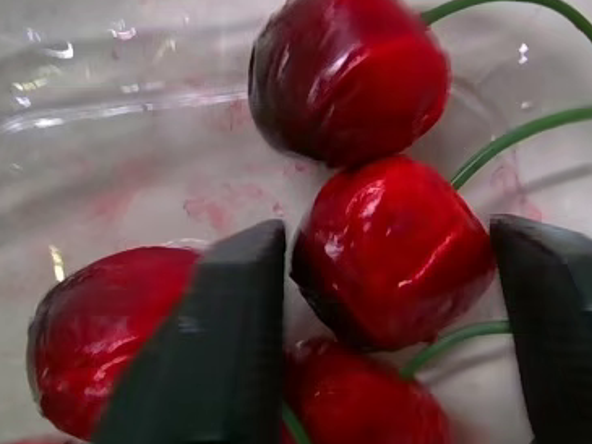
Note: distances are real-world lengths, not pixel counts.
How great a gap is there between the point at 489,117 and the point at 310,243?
0.037 metres

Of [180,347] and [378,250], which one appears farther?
[378,250]

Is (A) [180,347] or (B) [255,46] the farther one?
(B) [255,46]

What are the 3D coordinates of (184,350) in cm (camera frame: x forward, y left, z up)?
(7.0, 1.2, -1.4)

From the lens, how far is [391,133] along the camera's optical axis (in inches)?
3.91

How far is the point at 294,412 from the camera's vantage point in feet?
0.328

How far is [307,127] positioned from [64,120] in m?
0.044

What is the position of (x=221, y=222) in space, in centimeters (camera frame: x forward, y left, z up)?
(11.1, 1.3, 0.0)

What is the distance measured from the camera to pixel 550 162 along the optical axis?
104 millimetres

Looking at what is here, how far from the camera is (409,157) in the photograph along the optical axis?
0.341 feet

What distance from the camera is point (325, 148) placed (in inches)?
3.91

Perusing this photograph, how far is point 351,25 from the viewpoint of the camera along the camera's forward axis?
3.74 inches

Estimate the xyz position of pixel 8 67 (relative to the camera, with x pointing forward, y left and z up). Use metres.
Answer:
(0.113, 0.051, 0.027)

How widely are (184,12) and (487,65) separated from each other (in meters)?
0.054

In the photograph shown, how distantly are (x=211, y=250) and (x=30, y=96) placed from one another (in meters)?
0.045

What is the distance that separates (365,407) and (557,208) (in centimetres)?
4.6

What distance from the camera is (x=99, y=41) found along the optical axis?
0.370 feet

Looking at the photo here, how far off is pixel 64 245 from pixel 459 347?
6.9 cm

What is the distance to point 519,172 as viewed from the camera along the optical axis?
0.104m

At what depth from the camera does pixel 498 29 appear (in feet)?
0.344
